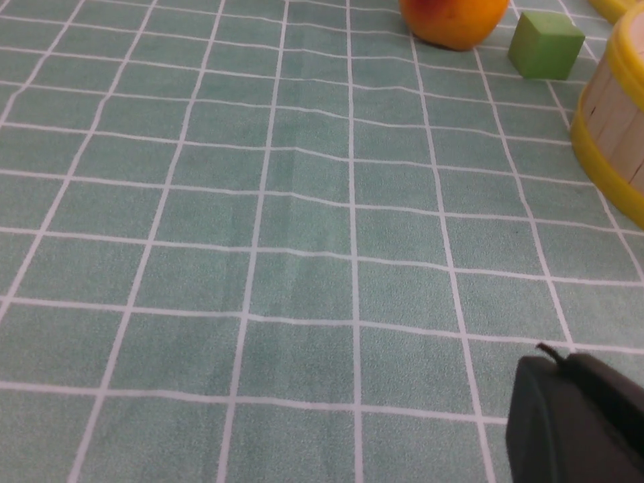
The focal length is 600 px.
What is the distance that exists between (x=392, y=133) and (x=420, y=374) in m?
0.17

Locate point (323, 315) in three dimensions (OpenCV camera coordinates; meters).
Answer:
(0.000, 0.032, 0.258)

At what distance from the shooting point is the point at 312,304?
0.26 meters

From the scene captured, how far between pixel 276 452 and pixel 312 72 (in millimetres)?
266

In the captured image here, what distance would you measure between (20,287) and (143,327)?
55 millimetres

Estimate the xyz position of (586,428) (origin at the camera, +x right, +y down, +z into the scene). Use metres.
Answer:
(0.039, 0.028, 0.091)

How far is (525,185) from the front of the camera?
0.34 m

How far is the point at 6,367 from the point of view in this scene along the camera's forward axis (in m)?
0.22

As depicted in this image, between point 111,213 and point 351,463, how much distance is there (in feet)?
0.53

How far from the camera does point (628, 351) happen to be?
264 millimetres

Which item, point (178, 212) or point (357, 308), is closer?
point (357, 308)

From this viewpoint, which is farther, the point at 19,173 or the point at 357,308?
the point at 19,173

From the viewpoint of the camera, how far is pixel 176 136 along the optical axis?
33.5cm

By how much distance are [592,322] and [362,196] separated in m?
0.12

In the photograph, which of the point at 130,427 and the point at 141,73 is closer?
the point at 130,427

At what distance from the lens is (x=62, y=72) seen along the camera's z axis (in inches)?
14.46

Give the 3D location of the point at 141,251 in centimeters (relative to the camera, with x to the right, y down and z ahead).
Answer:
(-8.1, 0.4, 27.2)

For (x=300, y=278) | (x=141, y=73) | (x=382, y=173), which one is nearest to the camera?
(x=300, y=278)

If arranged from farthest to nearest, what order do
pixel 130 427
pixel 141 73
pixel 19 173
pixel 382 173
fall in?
1. pixel 141 73
2. pixel 382 173
3. pixel 19 173
4. pixel 130 427

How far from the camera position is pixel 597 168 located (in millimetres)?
346

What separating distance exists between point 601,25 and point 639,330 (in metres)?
0.34

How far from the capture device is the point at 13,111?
0.34 m

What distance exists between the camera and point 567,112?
0.40m
